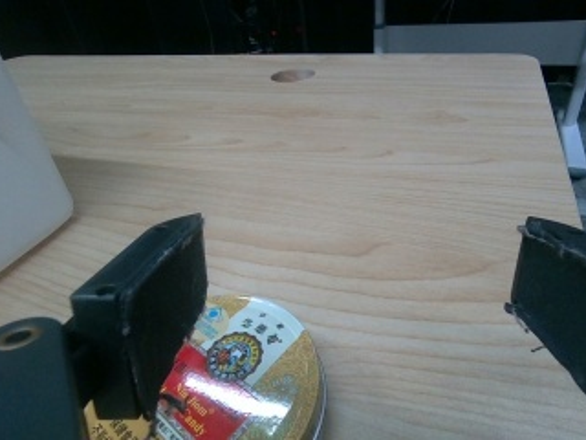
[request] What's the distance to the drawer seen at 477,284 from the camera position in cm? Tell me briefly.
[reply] I don't see the drawer anywhere in the frame.
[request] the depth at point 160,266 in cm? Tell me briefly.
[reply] Close to 7.5 centimetres.
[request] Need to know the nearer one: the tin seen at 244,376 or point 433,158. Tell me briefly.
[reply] The tin seen at 244,376, I think.
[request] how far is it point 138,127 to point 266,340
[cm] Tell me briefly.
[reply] Estimated: 29.2 centimetres.
